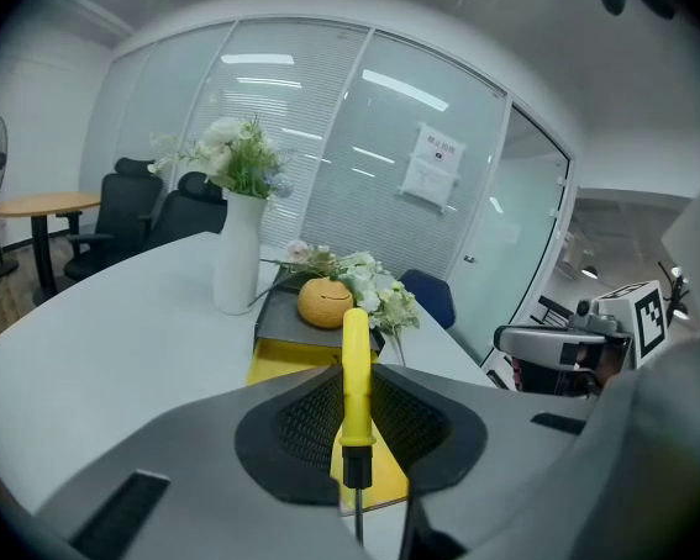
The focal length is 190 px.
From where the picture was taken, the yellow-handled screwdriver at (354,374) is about 4 inches away.
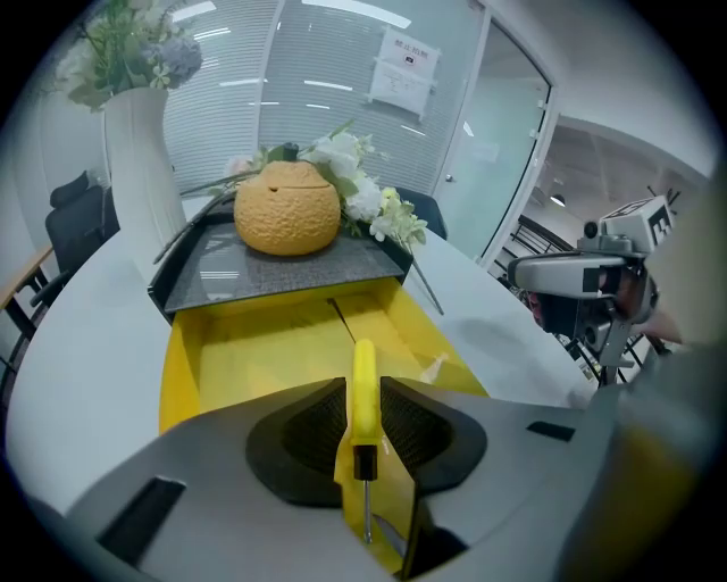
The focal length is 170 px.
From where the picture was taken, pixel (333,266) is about 6 inches away.
